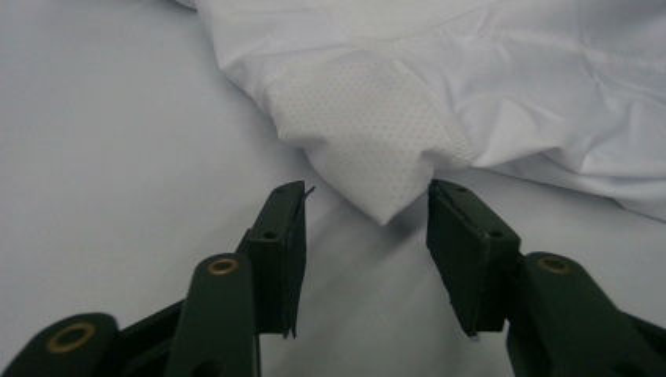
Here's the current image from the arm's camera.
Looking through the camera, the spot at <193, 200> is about 127 mm away.
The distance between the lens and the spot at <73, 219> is 127 mm.
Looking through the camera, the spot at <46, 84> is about 164 mm away.
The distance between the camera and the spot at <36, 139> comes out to 147 mm.
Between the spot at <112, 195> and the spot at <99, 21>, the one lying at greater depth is the spot at <99, 21>.
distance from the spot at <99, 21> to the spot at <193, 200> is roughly 137 mm
